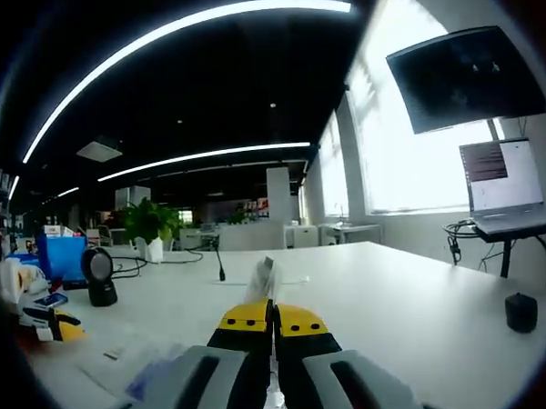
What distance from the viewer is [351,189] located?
2385mm

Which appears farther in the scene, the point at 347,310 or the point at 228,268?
the point at 228,268

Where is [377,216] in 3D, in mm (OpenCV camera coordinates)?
(1042, 120, 1732)

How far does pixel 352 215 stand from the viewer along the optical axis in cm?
239.6

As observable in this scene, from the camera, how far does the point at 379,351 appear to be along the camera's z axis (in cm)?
16.0

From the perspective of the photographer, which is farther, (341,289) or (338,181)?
(338,181)

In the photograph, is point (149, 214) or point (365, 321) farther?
point (149, 214)

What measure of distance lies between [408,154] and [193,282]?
5.162ft

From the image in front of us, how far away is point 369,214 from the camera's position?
1.887 metres

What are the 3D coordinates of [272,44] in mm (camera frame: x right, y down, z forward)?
(-28, -1808, 1624)

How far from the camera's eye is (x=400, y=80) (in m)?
0.453

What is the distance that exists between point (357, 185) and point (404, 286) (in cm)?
206.4

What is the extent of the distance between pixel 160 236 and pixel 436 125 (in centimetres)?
119.4

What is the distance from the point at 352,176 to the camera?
91.41 inches

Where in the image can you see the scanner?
(98, 276)

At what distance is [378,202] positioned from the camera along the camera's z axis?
1756 millimetres

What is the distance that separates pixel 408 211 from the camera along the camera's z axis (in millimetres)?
1249

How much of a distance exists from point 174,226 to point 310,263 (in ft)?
2.288
